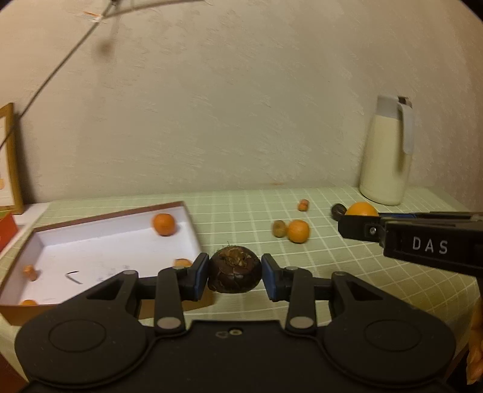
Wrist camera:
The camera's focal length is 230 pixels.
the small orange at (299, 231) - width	1.5 in
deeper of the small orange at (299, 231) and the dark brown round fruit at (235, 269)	the small orange
